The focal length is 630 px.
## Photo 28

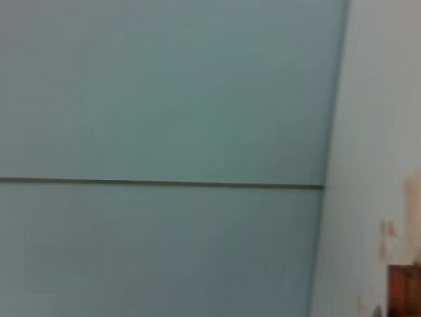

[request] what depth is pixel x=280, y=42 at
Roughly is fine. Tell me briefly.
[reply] Judging by eye, pixel x=280, y=42 is 53 centimetres from the camera.
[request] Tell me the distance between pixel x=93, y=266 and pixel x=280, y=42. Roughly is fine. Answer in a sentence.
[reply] The real-world distance between pixel x=93, y=266 and pixel x=280, y=42 is approximately 26 centimetres.
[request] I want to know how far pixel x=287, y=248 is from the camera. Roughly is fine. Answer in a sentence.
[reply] From the viewpoint of this photo, pixel x=287, y=248 is 58 centimetres away.
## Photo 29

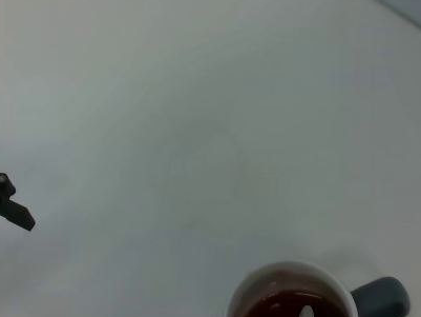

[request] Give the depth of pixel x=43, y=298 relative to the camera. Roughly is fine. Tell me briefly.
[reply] The camera is separated from pixel x=43, y=298 by 51 centimetres.
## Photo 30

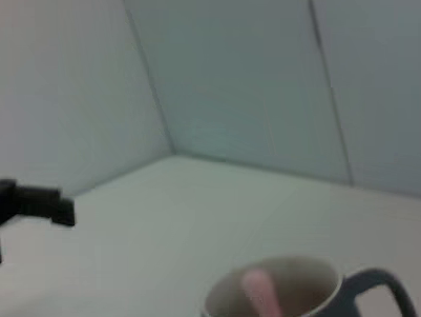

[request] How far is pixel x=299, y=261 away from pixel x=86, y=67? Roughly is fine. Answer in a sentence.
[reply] Taking depth into account, pixel x=299, y=261 and pixel x=86, y=67 are 65 centimetres apart.
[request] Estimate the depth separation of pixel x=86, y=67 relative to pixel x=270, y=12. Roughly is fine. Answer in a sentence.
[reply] The camera's distance to pixel x=86, y=67 is greater than its distance to pixel x=270, y=12 by 25 centimetres.
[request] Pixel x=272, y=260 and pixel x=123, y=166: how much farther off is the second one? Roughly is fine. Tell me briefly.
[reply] The range offset of pixel x=123, y=166 beyond pixel x=272, y=260 is 61 centimetres.
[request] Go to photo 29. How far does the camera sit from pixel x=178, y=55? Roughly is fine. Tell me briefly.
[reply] The camera is separated from pixel x=178, y=55 by 61 centimetres.
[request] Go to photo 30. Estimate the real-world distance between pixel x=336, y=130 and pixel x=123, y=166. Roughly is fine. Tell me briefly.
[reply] distance from pixel x=336, y=130 to pixel x=123, y=166 is roughly 42 centimetres
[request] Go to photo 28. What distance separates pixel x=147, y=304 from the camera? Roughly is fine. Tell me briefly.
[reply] Judging by eye, pixel x=147, y=304 is 58 centimetres from the camera.
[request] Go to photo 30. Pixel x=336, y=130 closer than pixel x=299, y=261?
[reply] No.
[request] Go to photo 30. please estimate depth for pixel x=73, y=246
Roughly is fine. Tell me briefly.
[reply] Judging by eye, pixel x=73, y=246 is 75 centimetres from the camera.
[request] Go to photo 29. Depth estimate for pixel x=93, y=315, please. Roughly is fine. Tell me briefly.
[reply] The distance between the lens and pixel x=93, y=315 is 49 centimetres.
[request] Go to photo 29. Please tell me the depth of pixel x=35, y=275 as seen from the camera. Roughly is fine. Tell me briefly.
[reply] The depth of pixel x=35, y=275 is 52 centimetres.
